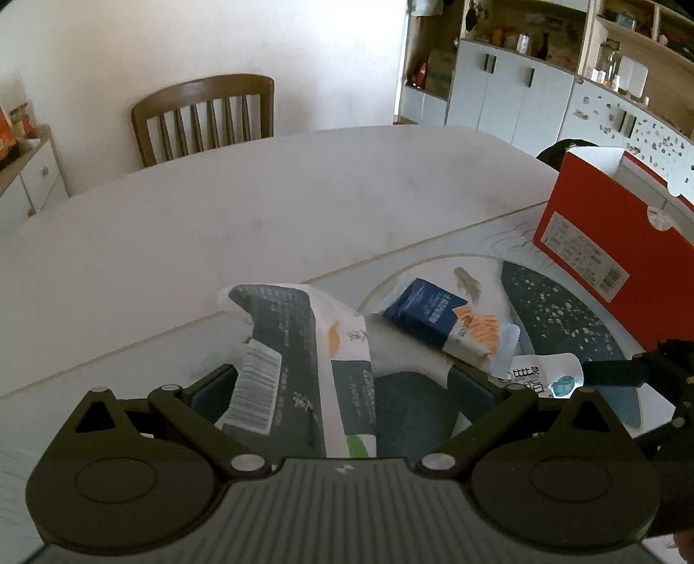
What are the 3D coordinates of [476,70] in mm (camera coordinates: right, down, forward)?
(982, -1614, 1859)

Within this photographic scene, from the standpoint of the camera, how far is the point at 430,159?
16.70 inches

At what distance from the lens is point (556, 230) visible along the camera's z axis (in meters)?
0.27

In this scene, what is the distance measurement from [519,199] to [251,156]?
35.5cm

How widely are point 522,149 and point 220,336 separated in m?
2.33

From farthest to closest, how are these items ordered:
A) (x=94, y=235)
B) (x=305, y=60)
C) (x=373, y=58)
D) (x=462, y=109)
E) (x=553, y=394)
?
(x=462, y=109) > (x=373, y=58) > (x=305, y=60) > (x=94, y=235) > (x=553, y=394)

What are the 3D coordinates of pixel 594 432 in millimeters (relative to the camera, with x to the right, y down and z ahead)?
(60, 34, 55)

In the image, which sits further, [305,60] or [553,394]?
[305,60]

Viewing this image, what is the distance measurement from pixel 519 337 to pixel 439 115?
8.983ft

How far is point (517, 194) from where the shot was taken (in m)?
0.38

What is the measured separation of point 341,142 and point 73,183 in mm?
935

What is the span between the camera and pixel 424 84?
2372 millimetres

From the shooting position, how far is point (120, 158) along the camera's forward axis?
0.80 meters

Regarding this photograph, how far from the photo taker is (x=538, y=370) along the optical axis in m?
0.17

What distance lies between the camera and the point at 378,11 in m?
0.86

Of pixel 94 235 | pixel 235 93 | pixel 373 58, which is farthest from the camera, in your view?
pixel 373 58

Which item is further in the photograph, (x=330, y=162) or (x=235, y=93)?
(x=235, y=93)

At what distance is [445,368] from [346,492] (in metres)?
0.16

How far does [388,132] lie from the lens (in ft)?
1.60

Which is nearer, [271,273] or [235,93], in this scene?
[271,273]

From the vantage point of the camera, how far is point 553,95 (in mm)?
1450

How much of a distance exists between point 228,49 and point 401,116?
7.962 feet

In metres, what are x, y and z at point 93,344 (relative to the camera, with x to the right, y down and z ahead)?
(-0.183, 0.041, 0.184)
